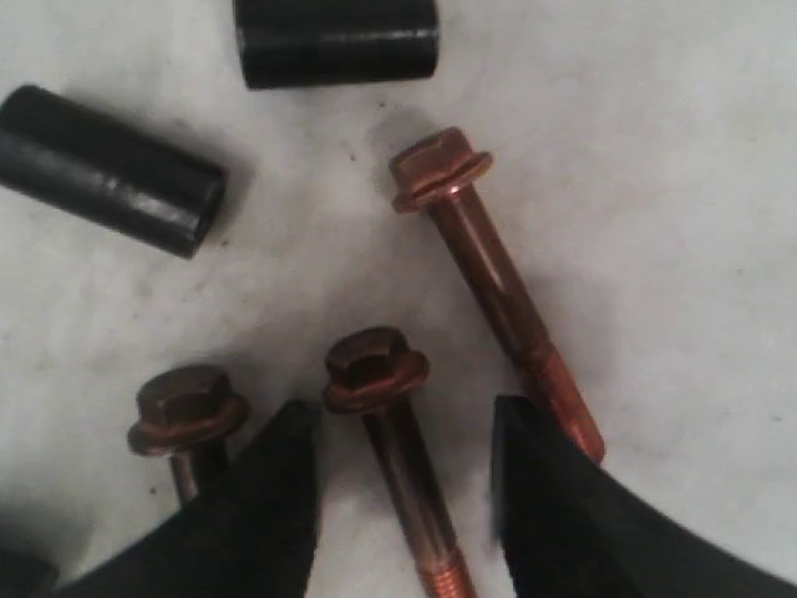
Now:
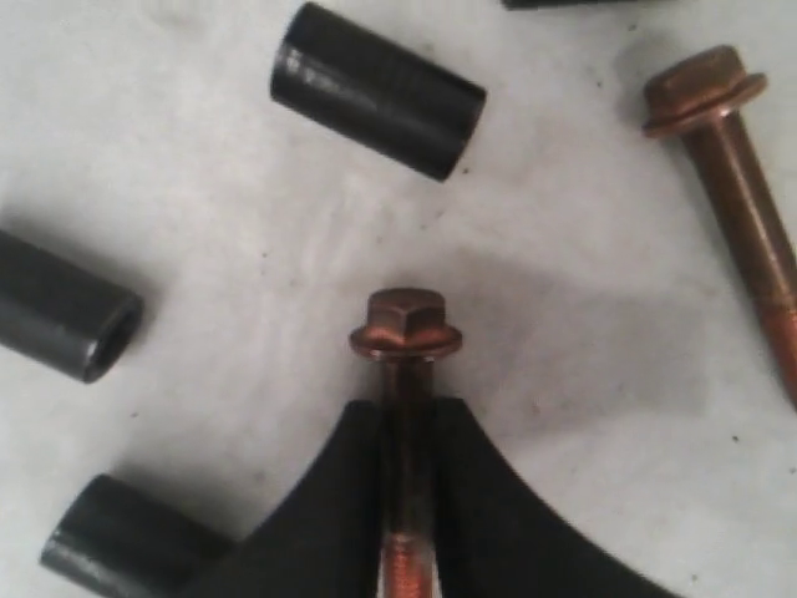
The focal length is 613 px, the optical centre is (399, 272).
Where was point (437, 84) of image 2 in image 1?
[172, 163]
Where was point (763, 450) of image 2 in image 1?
hidden
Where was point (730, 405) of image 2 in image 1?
hidden
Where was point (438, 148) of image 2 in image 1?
[176, 227]
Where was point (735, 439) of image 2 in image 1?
hidden
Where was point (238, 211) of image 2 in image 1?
out of view
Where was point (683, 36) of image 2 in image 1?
[430, 113]
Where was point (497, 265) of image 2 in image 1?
[264, 334]
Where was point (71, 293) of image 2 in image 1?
out of view
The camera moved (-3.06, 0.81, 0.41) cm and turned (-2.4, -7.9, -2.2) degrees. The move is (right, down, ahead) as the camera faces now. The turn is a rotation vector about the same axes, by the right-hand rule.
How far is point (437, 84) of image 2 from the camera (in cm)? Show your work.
Same point in image 1: (172, 163)
Lens distortion: small
Without the rotation = (172, 163) rotated by (2.4, 7.9, 2.2) degrees = (267, 134)
Disparity in x = 267 - 437 = -170 px
Pixels from centre = 267 - 399 = -132 px
Depth = (focal length · move right - pixels from centre · move ahead) / disparity = (613 · (-3.06) - (-132) · 0.41) / (-170) = (-1875.78 - (-54.12)) / (-170) = -1821.66 / (-170) = 10.7 cm
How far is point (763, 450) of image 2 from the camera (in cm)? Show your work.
Same point in image 1: hidden, so can't triangulate
Depth ≈ 13.4 cm
